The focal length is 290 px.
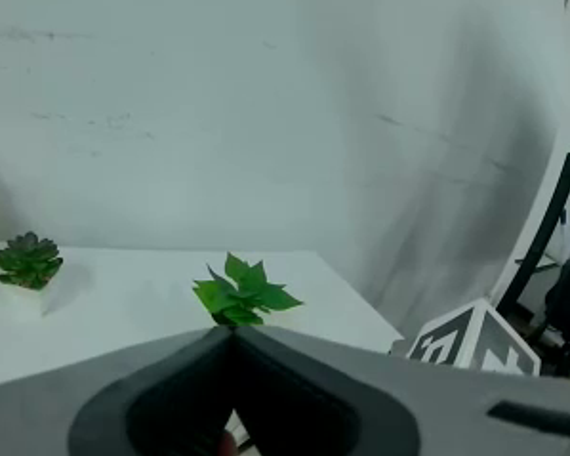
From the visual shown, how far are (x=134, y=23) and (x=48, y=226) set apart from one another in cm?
35.7

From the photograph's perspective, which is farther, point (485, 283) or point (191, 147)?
point (485, 283)

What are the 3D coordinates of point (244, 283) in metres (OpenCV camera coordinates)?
(-0.045, 0.064, 0.329)

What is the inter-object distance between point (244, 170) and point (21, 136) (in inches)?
14.93

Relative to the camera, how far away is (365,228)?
2.503 feet

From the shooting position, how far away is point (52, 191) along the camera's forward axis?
1.185 ft

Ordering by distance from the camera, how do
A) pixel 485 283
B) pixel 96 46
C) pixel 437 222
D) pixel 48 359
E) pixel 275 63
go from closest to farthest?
pixel 48 359 → pixel 96 46 → pixel 275 63 → pixel 437 222 → pixel 485 283

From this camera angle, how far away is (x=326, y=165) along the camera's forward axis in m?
0.603

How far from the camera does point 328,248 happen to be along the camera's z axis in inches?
28.73

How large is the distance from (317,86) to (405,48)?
259 millimetres

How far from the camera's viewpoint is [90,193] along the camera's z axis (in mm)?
394

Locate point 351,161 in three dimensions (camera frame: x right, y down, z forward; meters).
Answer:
(0.151, -0.145, 0.632)

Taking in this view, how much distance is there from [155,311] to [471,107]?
0.982 m

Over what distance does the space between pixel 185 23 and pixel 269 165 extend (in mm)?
288

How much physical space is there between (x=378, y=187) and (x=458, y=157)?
0.363m

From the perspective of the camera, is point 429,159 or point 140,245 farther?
point 429,159

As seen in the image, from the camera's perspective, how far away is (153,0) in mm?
307

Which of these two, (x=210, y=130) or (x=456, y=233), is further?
(x=456, y=233)

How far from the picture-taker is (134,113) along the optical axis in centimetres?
37.3

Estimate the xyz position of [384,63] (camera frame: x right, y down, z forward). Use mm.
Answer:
(225, -342, 556)

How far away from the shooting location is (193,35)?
0.360 metres

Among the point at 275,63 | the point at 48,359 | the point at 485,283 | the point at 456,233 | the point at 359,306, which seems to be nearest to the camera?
the point at 48,359

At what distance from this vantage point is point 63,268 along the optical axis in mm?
328
